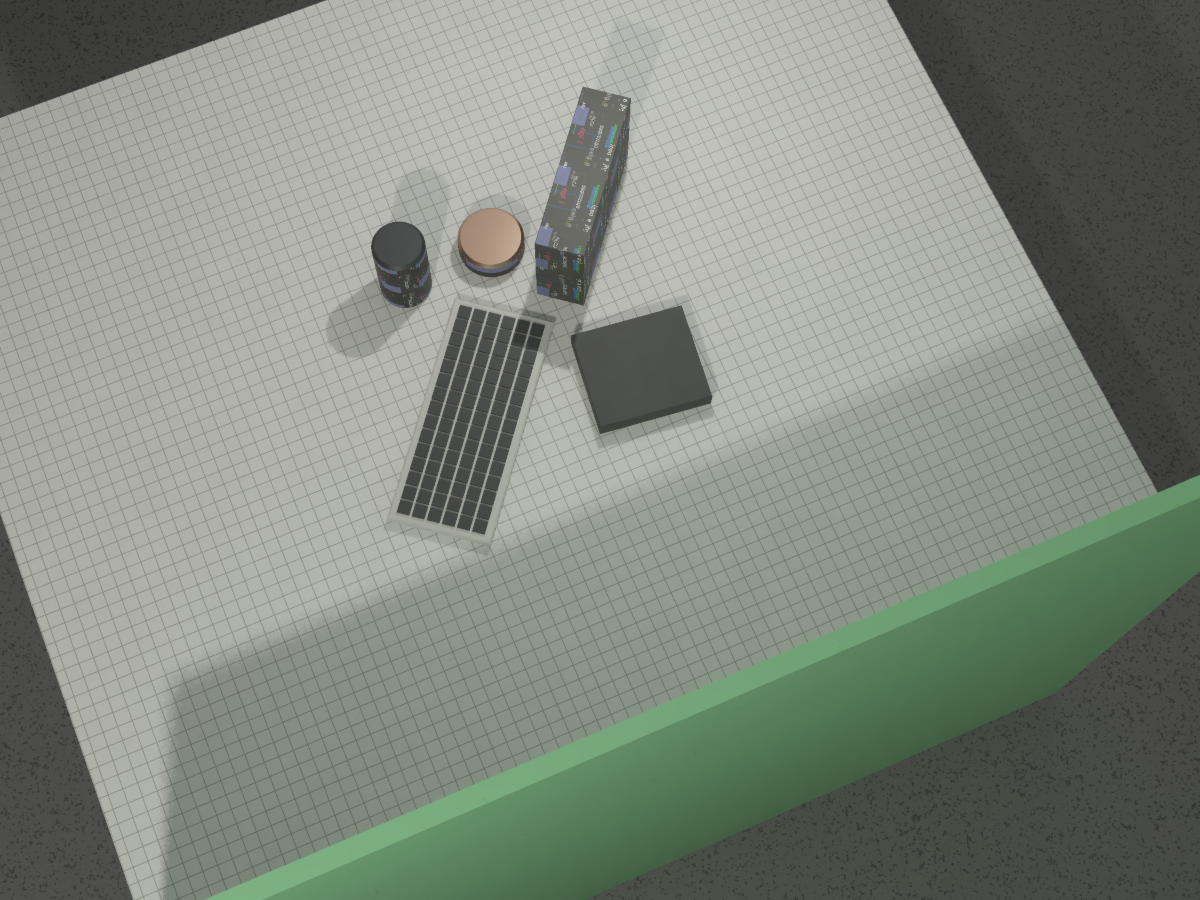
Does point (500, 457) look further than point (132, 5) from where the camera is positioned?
No

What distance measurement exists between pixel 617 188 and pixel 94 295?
26.81 inches

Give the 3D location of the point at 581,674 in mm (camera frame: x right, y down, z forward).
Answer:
(-22, 267, 2250)

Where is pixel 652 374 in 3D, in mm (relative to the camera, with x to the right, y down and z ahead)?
(65, -94, 2346)

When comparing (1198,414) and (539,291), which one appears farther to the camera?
(1198,414)

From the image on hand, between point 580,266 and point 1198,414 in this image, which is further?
point 1198,414

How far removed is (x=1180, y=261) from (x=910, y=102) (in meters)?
0.991

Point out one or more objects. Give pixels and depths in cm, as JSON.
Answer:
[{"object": "can", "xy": [402, 264], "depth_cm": 228.6}]

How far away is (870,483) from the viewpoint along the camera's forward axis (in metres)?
2.331

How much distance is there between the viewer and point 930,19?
11.265 feet

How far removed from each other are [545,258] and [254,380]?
1.312ft

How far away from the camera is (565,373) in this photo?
2.374 metres

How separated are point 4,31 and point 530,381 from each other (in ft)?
5.204

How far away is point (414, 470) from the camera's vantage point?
231.5 cm

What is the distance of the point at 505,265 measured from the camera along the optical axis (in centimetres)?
238.7

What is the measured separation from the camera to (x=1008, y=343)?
2394mm

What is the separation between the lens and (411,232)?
2300 millimetres

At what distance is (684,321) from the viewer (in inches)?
93.28
